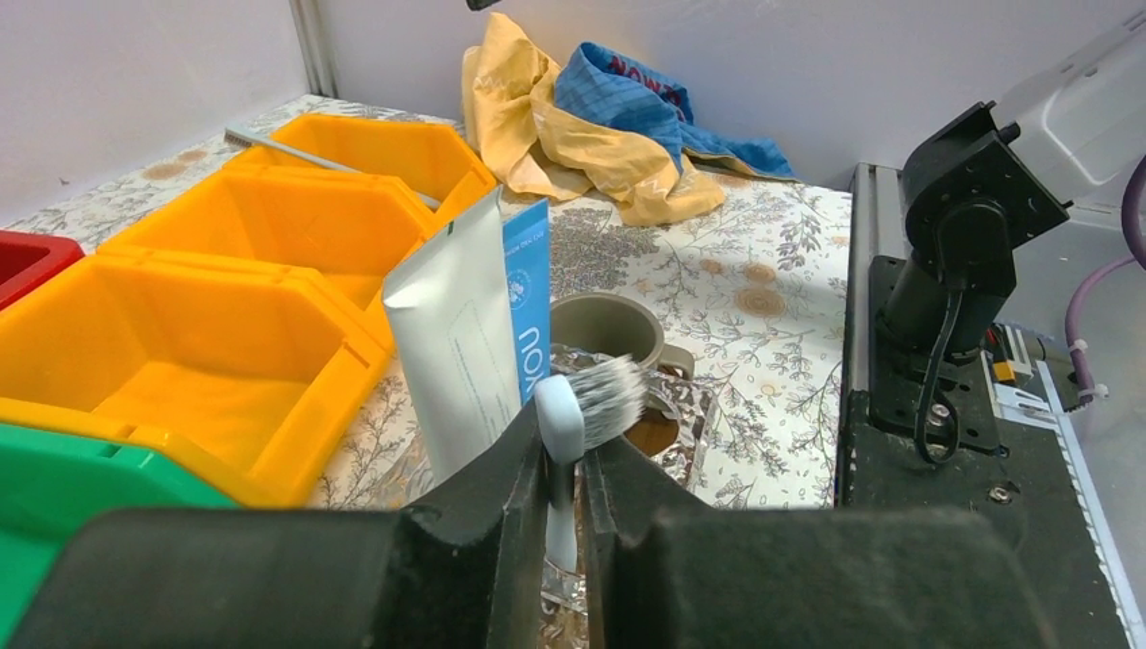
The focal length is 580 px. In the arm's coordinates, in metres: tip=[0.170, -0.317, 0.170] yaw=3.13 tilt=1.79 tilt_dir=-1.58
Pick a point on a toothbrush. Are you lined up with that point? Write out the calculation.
Toothbrush: at (591, 402)
Going straight down, the gripper lands: below the picture
Offset right in the picture ≈ 0.004 m
Offset up in the picture ≈ -0.035 m (measured in the arm's xy plane; from this camera angle, the point appears above the landing spot)
Picture right, in the arm's axes = (cos(yaw), sin(yaw)) = (cos(3.13), sin(3.13)) = (-1.000, 0.012)
Picture up, in the arm's axes = (-sin(yaw), cos(yaw)) = (-0.012, -1.000)
Move = offset right * picture right + offset up * picture up = 0.004 * (-1.000, 0.012) + (-0.035) * (-0.012, -1.000) = (-0.004, 0.035) m
Goal = tip + move = (0.170, -0.317) + (-0.004, 0.035) = (0.166, -0.282) m
Length of the move = sqrt((-0.004)^2 + 0.035^2) = 0.035 m
Lined up (within 0.02 m)? 0.035 >= 0.02, so no
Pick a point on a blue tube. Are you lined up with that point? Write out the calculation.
Blue tube: at (527, 229)
Going straight down, the gripper lands: below the picture
Offset right in the picture ≈ -0.013 m
Offset up in the picture ≈ 0.062 m
Picture right, in the arm's axes = (cos(yaw), sin(yaw)) = (cos(3.13), sin(3.13)) = (-1.000, 0.012)
Picture up, in the arm's axes = (-sin(yaw), cos(yaw)) = (-0.012, -1.000)
Move = offset right * picture right + offset up * picture up = -0.013 * (-1.000, 0.012) + 0.062 * (-0.012, -1.000) = (0.012, -0.062) m
Goal = tip + move = (0.170, -0.317) + (0.012, -0.062) = (0.182, -0.379) m
Length of the move = sqrt(0.012^2 + (-0.062)^2) = 0.063 m
Lined up (within 0.02 m)? 0.063 >= 0.02, so no
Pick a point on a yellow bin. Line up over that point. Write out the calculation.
Yellow bin: at (208, 365)
Going straight down, the gripper lands: below the picture
Offset right in the picture ≈ -0.230 m
Offset up in the picture ≈ 0.174 m
Picture right, in the arm's axes = (cos(yaw), sin(yaw)) = (cos(3.13), sin(3.13)) = (-1.000, 0.012)
Picture up, in the arm's axes = (-sin(yaw), cos(yaw)) = (-0.012, -1.000)
Move = offset right * picture right + offset up * picture up = -0.230 * (-1.000, 0.012) + 0.174 * (-0.012, -1.000) = (0.228, -0.177) m
Goal = tip + move = (0.170, -0.317) + (0.228, -0.177) = (0.398, -0.494) m
Length of the move = sqrt(0.228^2 + (-0.177)^2) = 0.289 m
Already lined up (within 0.02 m)? 0.289 >= 0.02, so no
